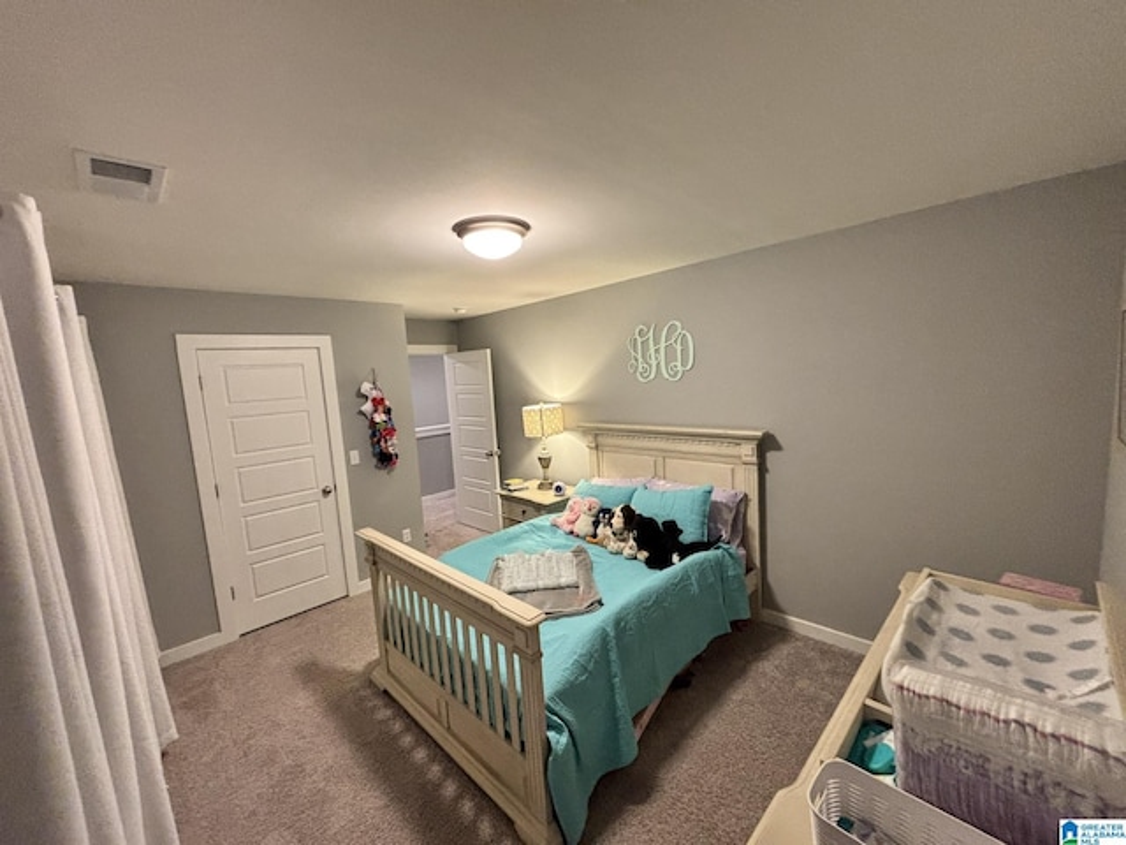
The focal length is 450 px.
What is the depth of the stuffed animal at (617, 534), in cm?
268.2
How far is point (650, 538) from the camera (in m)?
2.490
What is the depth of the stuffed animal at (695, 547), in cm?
251.6
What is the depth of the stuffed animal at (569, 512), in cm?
301.4
